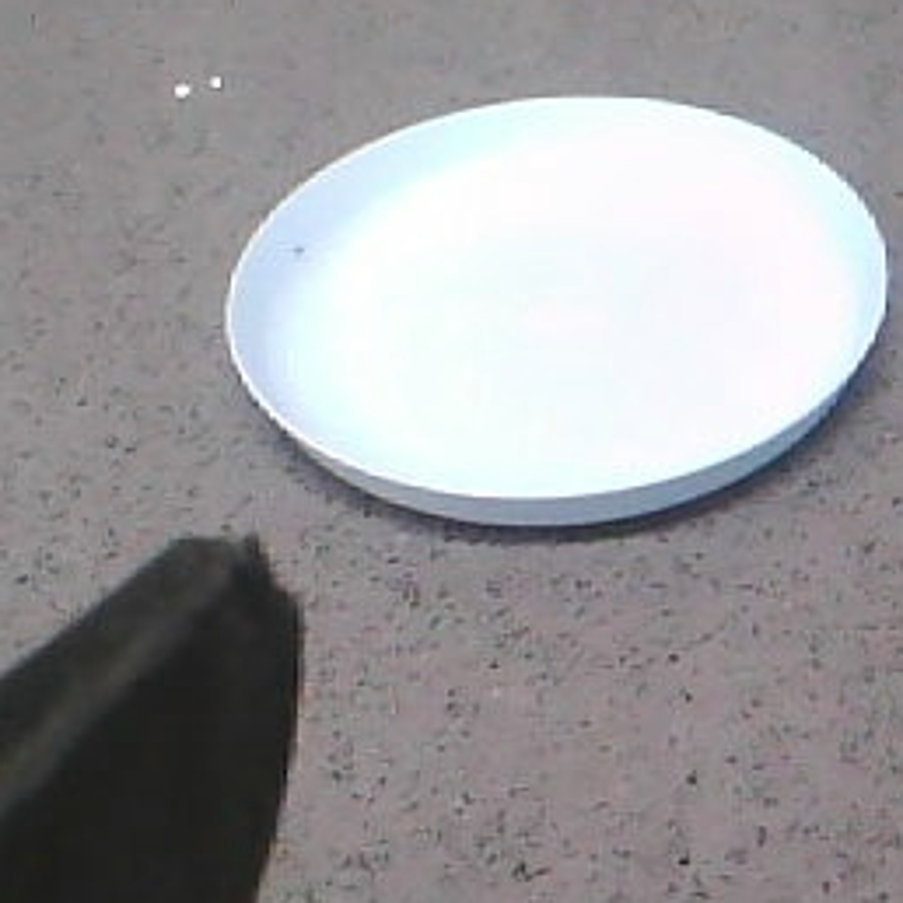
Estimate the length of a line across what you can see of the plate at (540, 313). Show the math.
Physical span ~ 18.1 cm
Edge pixels: (229, 311), (883, 311)
Span in the image = 883 - 229 = 654 px
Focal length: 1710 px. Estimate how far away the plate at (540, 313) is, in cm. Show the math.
Depth = focal length * physical span / span in the image = 1710 * 18.1 / 654 = 47.3 cm
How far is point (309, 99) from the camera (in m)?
0.600
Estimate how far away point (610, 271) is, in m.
0.515
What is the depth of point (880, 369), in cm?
47.5
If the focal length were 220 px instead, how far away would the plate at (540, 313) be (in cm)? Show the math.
Depth = focal length * physical span / span in the image = 220 * 18.1 / 654 = 6.1 cm
